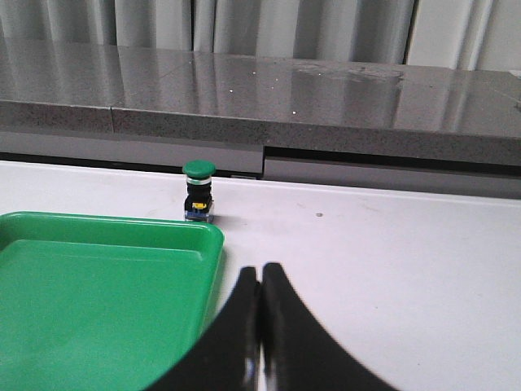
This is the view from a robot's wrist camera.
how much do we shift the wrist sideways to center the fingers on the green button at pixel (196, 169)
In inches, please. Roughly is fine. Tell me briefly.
Approximately 3 inches left.
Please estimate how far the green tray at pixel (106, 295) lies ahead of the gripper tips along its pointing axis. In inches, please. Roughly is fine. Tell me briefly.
Close to 9 inches.
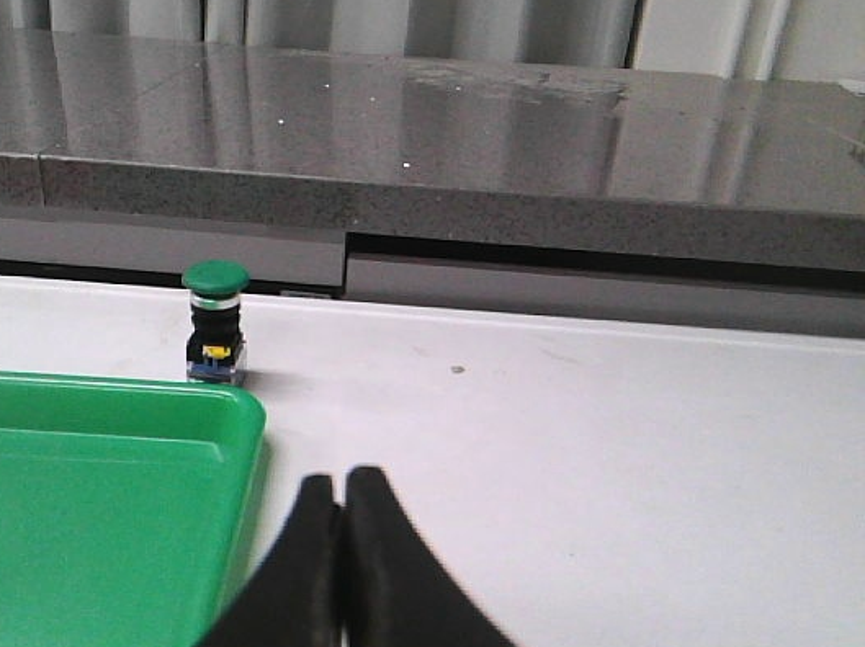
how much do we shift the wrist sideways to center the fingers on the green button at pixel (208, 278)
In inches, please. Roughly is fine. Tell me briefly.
Approximately 3 inches left.
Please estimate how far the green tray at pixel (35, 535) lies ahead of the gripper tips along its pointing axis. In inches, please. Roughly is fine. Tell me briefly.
Close to 9 inches.
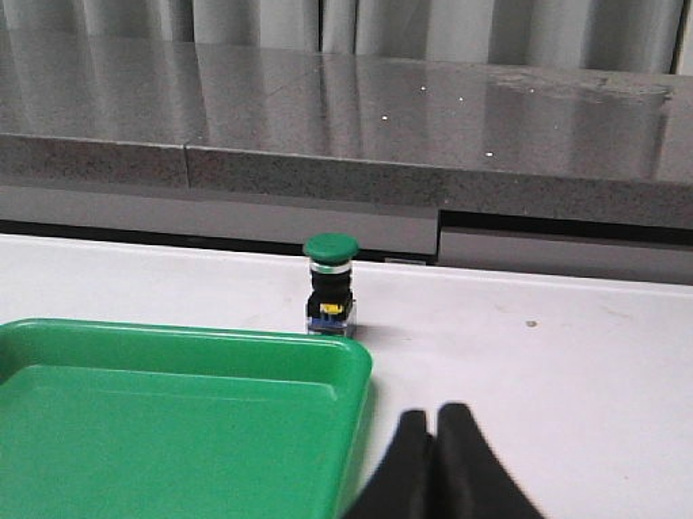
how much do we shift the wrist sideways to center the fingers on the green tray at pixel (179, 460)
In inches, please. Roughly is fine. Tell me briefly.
Approximately 6 inches left.
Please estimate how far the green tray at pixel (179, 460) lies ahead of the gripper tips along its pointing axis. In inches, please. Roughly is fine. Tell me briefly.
Close to 9 inches.
